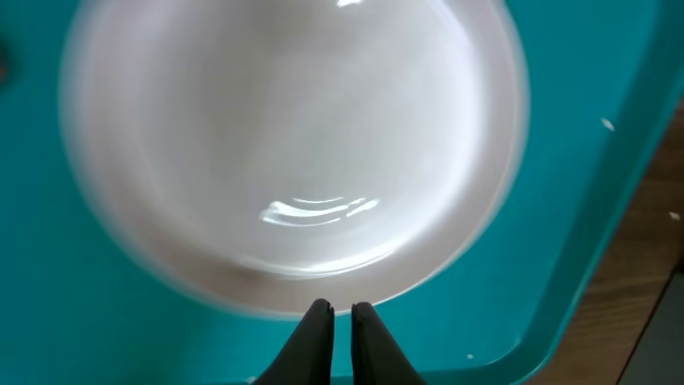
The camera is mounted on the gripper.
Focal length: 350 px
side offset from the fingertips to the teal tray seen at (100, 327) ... 14.9 cm to the left
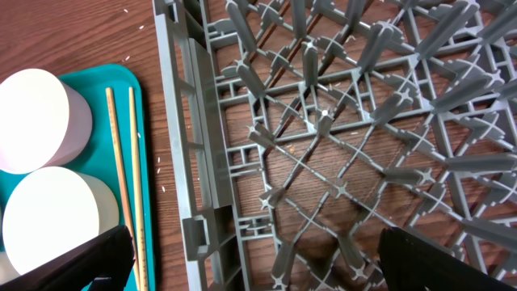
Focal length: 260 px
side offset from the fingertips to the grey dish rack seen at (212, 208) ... 3.6 cm to the left
